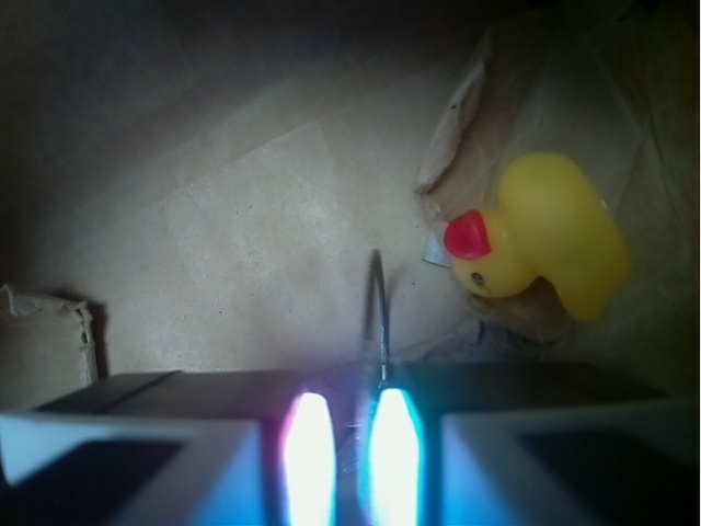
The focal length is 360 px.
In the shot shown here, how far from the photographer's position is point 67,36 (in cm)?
7.3

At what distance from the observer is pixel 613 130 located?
75 mm

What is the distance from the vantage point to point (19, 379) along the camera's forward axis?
9.8cm

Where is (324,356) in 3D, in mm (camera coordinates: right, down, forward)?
(-2, 22, 90)

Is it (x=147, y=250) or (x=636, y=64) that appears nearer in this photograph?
(x=636, y=64)

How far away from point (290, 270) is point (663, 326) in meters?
0.09

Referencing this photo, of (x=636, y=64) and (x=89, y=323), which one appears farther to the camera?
(x=89, y=323)

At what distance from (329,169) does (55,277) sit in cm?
8.3

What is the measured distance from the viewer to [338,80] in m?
0.09

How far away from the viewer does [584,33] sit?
73 mm

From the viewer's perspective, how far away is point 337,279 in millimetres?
90

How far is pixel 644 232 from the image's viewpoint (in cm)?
7.6

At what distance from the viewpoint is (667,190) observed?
73mm

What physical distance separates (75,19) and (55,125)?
0.03 metres

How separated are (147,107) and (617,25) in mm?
110

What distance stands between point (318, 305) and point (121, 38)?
0.08m

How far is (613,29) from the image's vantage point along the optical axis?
0.07m

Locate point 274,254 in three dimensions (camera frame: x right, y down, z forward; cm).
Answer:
(-1.5, -0.3, 9.3)

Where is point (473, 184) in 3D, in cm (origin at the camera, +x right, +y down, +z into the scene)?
(3.1, -1.8, 7.8)

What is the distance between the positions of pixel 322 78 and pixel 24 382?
120mm
